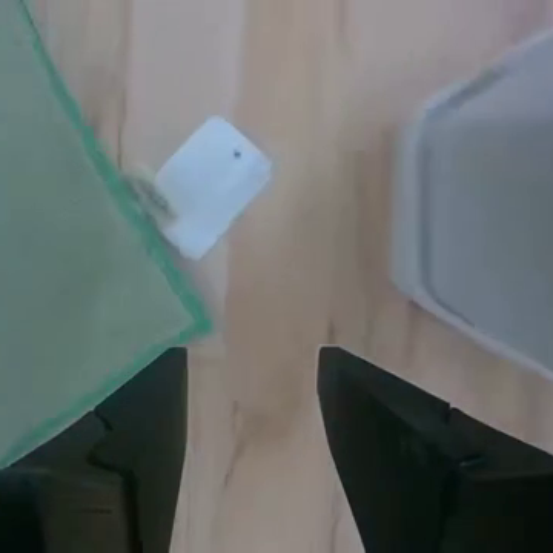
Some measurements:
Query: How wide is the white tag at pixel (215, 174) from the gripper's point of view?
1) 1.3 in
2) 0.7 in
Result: 1) 1.3 in
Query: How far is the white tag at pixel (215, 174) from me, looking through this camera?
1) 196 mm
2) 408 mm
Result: 1) 196 mm
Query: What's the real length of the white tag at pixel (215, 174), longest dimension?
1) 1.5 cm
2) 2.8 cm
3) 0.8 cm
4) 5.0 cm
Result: 4) 5.0 cm
